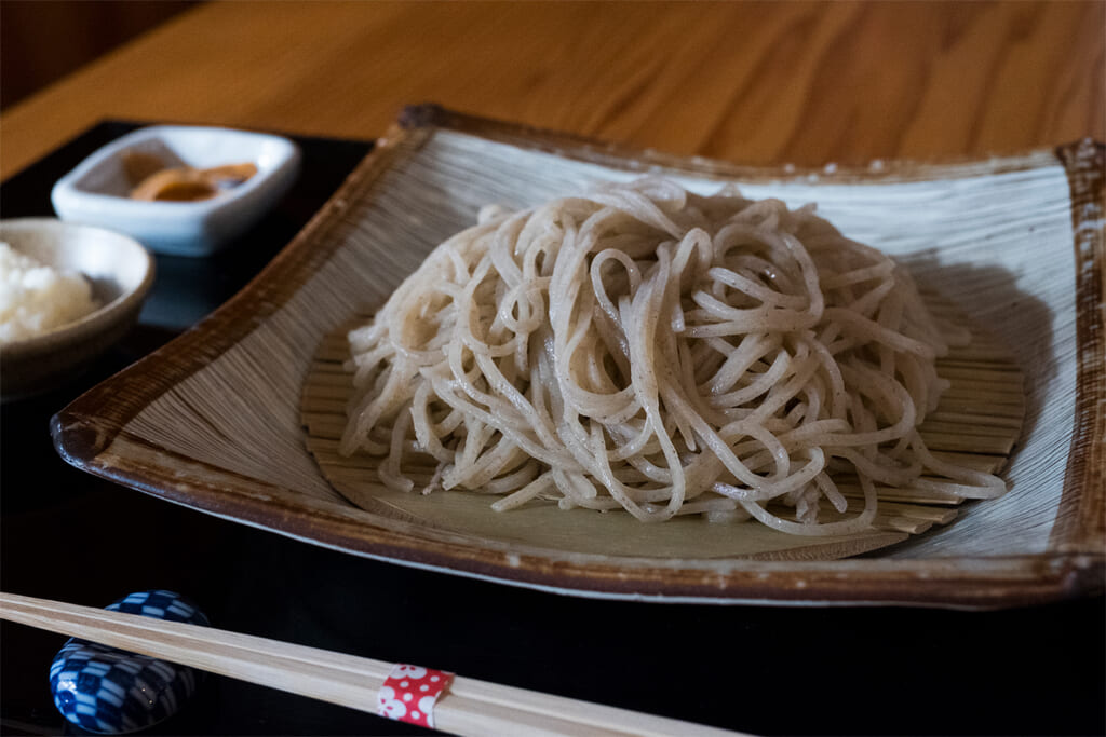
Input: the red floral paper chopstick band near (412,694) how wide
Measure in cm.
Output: 1.4 cm
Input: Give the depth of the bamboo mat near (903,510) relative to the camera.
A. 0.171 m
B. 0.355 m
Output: B.
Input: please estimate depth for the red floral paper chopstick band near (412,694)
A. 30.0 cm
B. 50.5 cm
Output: A.
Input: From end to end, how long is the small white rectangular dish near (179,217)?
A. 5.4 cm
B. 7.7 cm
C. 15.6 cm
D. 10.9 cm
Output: B.
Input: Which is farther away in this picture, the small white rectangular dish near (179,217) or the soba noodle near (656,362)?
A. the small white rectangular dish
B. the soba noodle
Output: A.
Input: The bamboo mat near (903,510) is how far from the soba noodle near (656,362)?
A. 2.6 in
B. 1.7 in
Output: A.
